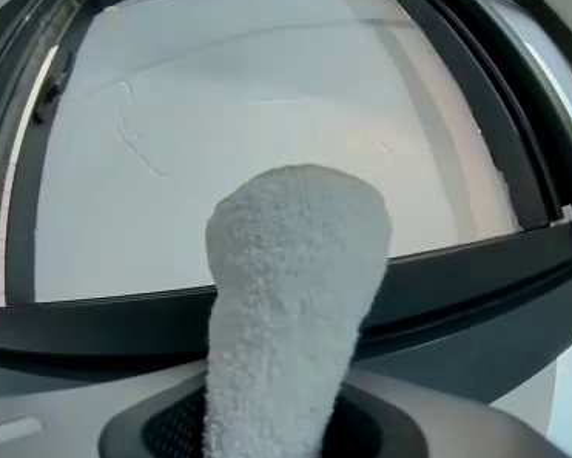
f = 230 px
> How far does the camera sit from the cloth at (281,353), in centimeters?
Somewhere near 6.4cm.
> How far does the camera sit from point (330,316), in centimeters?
Somewhere near 7.0cm.
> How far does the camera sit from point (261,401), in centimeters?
Somewhere near 5.9cm.
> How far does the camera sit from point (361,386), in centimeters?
Somewhere near 7.0cm.
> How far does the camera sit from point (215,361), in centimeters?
Somewhere near 6.8cm.
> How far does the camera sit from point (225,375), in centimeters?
Somewhere near 6.4cm.
